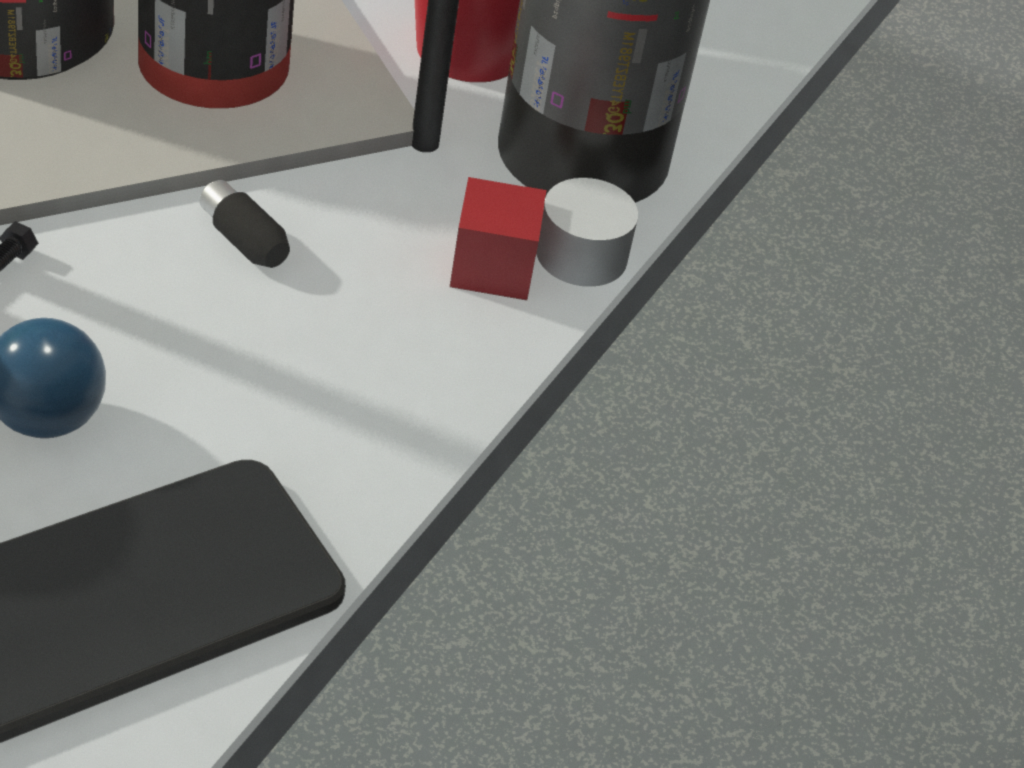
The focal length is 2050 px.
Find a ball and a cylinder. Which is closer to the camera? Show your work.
Ball: at (49, 378), depth ≈ 70.7 cm
Cylinder: at (586, 232), depth ≈ 81.7 cm
Compare the depths: 70.7 < 81.7
Answer: ball
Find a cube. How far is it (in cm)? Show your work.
Location: (497, 238)
Edges: (488, 293), (507, 184)
Span in the image = √((507 - 488)² + (293 - 184)²) = 111 px
Physical span ≈ 4.4 cm
Distance from the camera = focal length × physical span / span in the image = 2050 × 4.4 / 111 = 81.3 cm
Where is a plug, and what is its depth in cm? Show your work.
Location: (245, 224)
Edges: (229, 240), (260, 207)
Span in the image = √((260 - 229)² + (240 - 207)²) = 45 px
Physical span ≈ 1.8 cm
Distance from the camera = focal length × physical span / span in the image = 2050 × 1.8 / 45 = 82.0 cm
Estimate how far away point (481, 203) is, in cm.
81.1
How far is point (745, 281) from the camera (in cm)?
186.4
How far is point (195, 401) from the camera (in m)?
0.759
